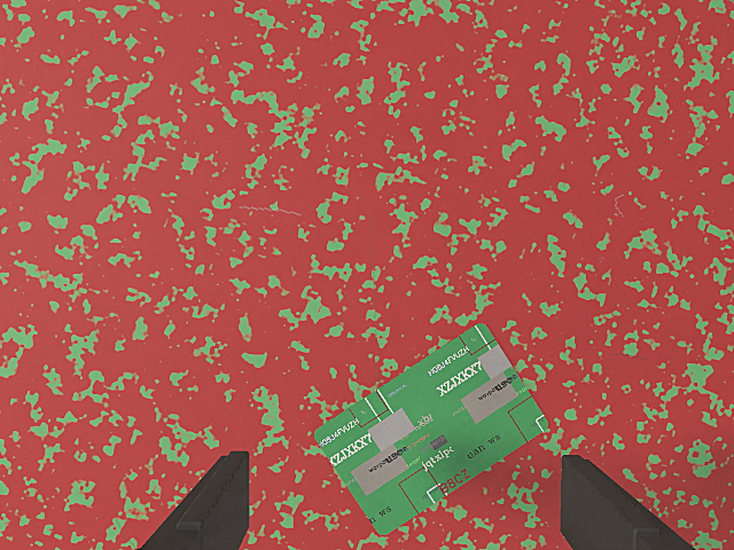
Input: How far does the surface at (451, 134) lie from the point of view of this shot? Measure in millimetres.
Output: 206 millimeters, roughly.
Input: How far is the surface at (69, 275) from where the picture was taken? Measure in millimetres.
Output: It's about 201 millimeters away.
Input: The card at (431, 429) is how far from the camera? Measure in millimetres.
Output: 208 millimeters.
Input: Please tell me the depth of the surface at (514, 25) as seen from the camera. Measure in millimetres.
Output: I'd say 205 millimeters.
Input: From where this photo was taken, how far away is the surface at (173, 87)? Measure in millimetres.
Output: It's about 201 millimeters away.
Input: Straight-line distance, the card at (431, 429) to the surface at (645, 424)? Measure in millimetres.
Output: Around 92 millimeters.
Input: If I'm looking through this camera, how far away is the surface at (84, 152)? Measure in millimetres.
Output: About 200 millimeters from the camera.
